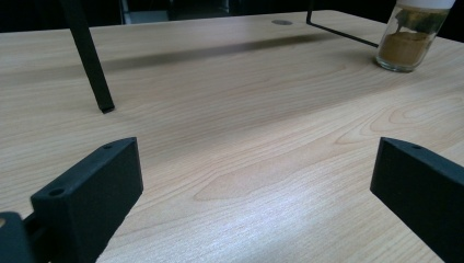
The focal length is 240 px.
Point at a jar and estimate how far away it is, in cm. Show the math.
Position in the image: (410, 35)
Opposite edges: (390, 19), (433, 41)
Size in the image = √((433 - 390)² + (41 - 19)²) = 48 px
Real size ≈ 5.0 cm
Depth = focal length × real size / size in the image = 240 × 5.0 / 48 = 25.0 cm
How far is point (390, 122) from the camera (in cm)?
19.7
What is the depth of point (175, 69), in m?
0.264
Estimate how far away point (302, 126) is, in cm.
18.6
